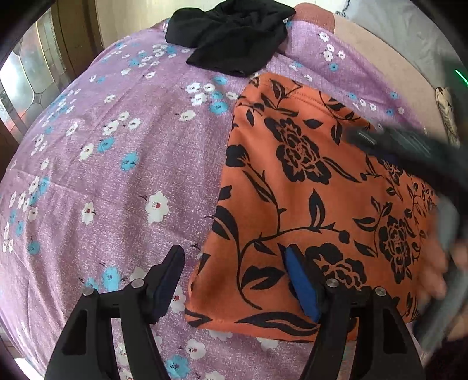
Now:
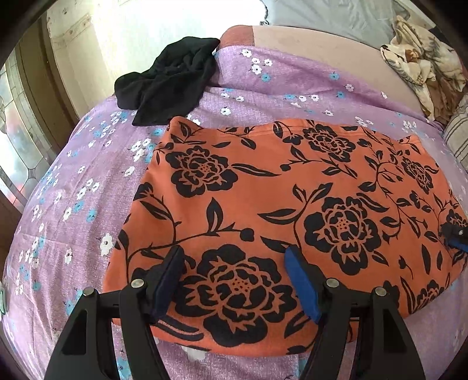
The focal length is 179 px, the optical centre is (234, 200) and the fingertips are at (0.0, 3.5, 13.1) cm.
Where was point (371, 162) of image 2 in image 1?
[409, 191]
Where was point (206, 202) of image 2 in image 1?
[308, 192]
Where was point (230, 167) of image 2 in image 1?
[321, 159]
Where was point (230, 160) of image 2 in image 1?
[320, 150]
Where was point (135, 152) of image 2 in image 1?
[193, 94]
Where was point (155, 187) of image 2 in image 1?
[252, 156]
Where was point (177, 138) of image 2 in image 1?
[268, 100]
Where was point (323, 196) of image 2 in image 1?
[387, 213]
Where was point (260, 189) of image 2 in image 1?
[350, 193]
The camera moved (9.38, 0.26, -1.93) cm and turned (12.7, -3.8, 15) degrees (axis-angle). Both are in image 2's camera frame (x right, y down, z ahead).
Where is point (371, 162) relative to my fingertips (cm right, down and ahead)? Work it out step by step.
Match in image 1: (409, 191)
Lens distortion: too large to triangulate
Estimated depth: about 17.8 cm
Right of the camera: about 17.8 cm
Down from the camera: about -4.9 cm
Offset = (right, down, depth) - fingertips = (17.8, -4.9, 17.8) - (0.0, 3.5, 13.1) = (17.8, -8.4, 4.7) cm
Between the fingers? no
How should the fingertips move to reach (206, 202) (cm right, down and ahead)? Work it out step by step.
Match in image 1: (308, 192)
Lens distortion: small
Without the rotation = (308, 192) rotated by (-12.7, 3.8, -15) degrees = (323, 211)
Parallax in x = 323 - 206 = 117 px
Pixels from centre = 323 - 234 = 89 px
Depth = (focal length * move right - pixels from centre * move ahead) / parallax = (179 * 9.38 - 89 * (-1.93)) / 117 = (1679.02 - (-171.77)) / 117 = 1850.79 / 117 = 15.8 cm
Right of the camera = (x - centre x) * depth / focal length = (206 - 234) * 15.8 / 179 = -2.5 cm
Down from the camera = (y - centre y) * depth / focal length = (202 - 200) * 15.8 / 179 = 0.2 cm
Offset = (right, down, depth) - fingertips = (-2.5, 0.2, 15.8) - (0.0, 3.5, 13.1) = (-2.5, -3.3, 2.7) cm
Between the fingers? no
